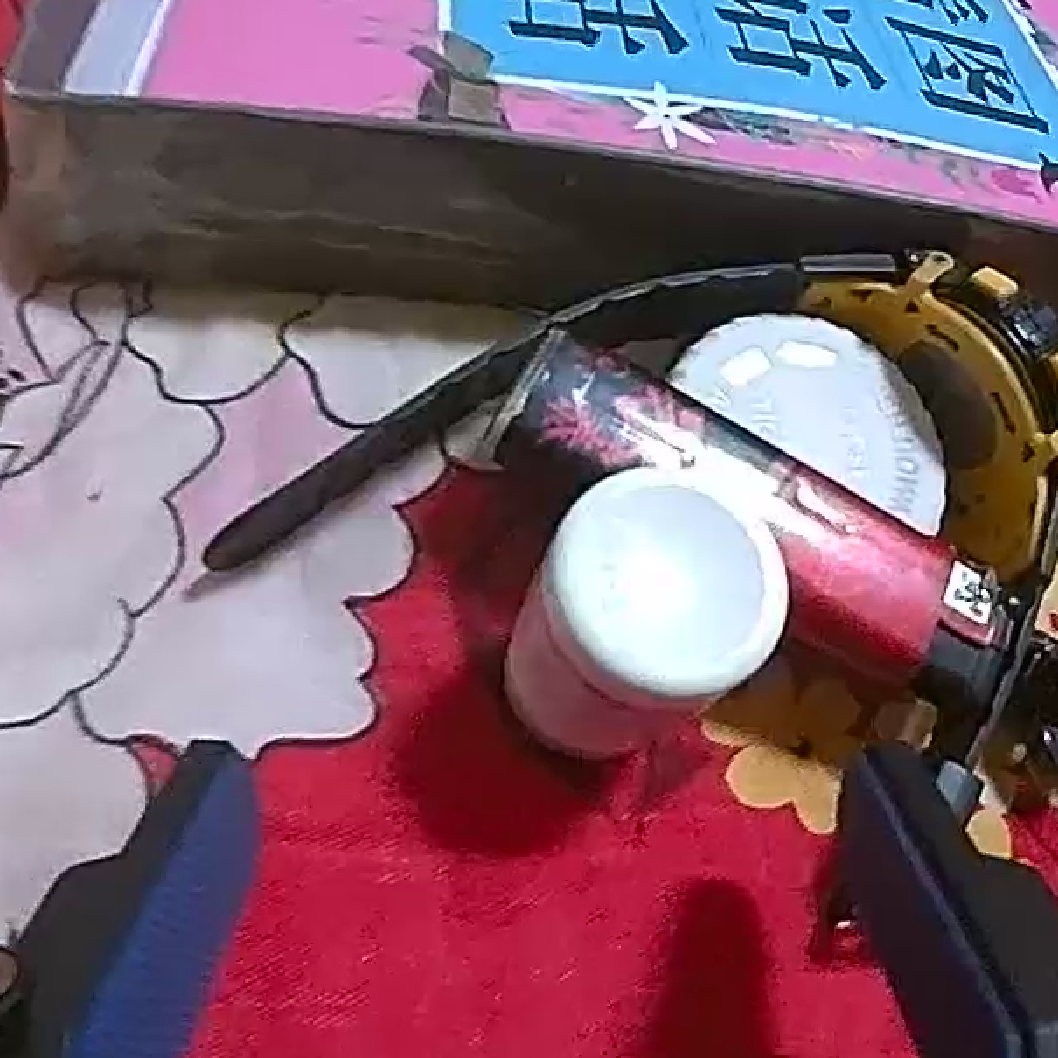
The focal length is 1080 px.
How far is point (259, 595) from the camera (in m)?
0.148
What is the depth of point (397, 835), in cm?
13.4
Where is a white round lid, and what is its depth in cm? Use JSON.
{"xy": [803, 382], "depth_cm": 16.7}
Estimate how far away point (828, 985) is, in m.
0.134
